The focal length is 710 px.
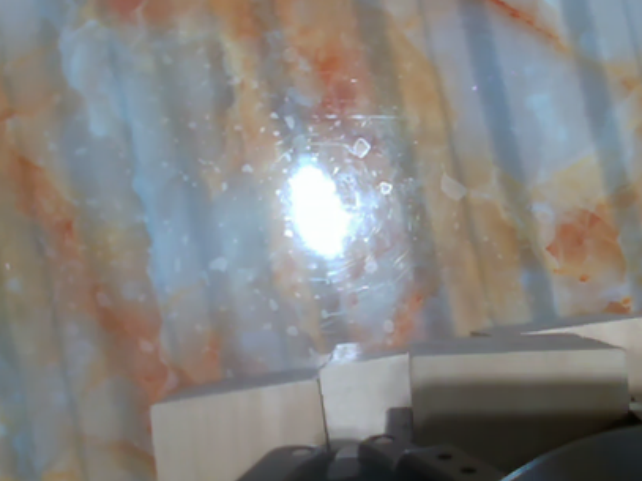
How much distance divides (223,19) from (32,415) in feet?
0.613

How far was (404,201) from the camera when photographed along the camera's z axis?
12.17 inches

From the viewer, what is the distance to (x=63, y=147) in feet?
1.051

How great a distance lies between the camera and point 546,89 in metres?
0.310

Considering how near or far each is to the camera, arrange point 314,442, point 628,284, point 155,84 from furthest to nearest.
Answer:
1. point 155,84
2. point 628,284
3. point 314,442

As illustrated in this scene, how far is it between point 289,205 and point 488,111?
97 mm

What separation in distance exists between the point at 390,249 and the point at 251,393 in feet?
0.305

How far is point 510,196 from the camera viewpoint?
306mm

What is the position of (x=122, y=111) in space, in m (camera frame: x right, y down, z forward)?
(-0.085, -0.056, 0.320)

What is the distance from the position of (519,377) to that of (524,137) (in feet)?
0.541

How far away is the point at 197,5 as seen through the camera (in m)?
0.322

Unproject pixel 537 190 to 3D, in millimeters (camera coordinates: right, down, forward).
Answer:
(95, -22, 306)

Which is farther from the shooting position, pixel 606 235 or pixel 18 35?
pixel 18 35

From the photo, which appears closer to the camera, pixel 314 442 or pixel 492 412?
pixel 492 412

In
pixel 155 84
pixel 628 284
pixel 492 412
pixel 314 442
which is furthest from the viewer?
pixel 155 84

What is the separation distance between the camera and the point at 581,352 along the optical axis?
16.8 cm

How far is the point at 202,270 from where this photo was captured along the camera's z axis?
0.312m

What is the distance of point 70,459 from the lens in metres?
0.309

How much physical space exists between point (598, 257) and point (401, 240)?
87 mm

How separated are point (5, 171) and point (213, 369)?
0.123 metres

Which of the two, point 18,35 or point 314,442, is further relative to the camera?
point 18,35

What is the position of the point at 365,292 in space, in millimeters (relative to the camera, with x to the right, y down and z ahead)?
(19, 22, 307)

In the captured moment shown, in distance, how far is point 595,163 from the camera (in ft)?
1.002
